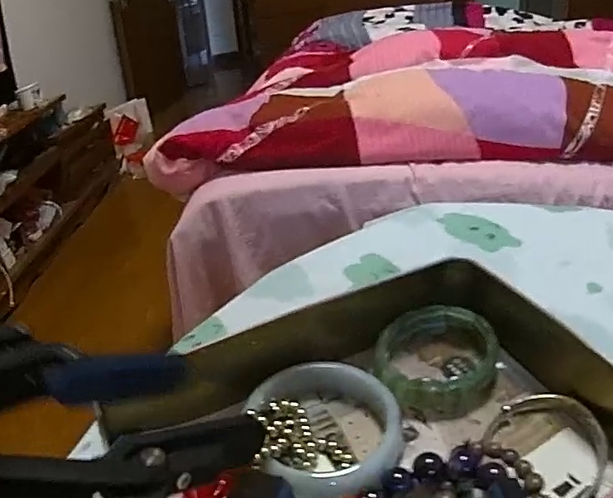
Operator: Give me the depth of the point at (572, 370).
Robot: I'd estimate 20.6 centimeters.
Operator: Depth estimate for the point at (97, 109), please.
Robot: 211.4 centimeters or so.
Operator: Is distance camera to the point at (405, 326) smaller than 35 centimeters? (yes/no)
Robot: yes
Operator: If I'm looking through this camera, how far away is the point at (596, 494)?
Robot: 16.8 centimeters or so.
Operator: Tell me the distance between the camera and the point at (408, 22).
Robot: 174.5 centimeters from the camera.
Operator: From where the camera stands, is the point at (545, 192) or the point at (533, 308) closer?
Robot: The point at (533, 308) is in front.
